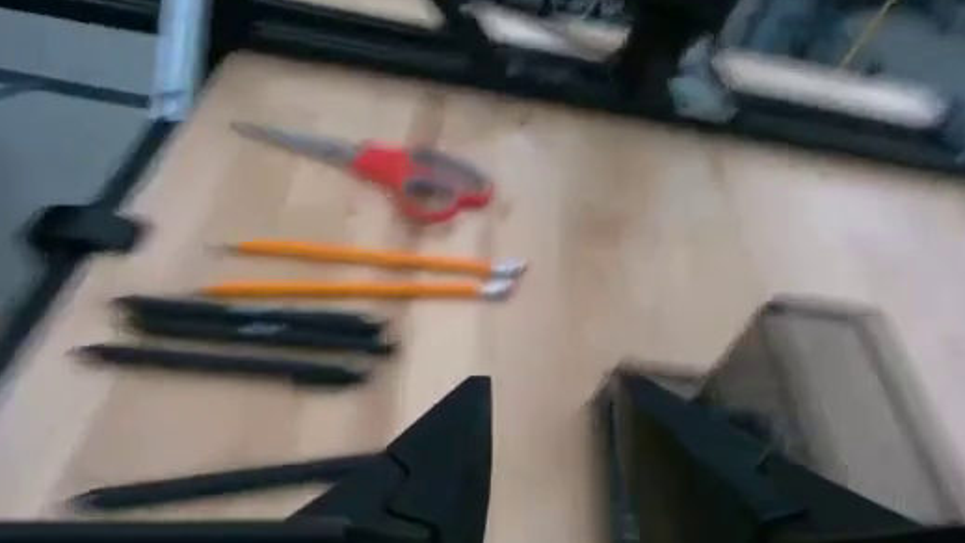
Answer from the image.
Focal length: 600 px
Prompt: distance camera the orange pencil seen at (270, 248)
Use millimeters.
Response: 358 mm.

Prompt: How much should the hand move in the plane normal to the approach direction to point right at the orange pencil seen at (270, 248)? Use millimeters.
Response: Left 144 mm and down 43 mm.

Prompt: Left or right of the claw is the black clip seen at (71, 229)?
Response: Left.

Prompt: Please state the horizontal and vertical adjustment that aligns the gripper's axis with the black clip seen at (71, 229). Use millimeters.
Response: Left 248 mm and down 26 mm.

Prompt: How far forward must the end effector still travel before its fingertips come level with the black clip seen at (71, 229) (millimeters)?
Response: 229 mm.

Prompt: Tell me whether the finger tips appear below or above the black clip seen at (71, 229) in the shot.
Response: Below.

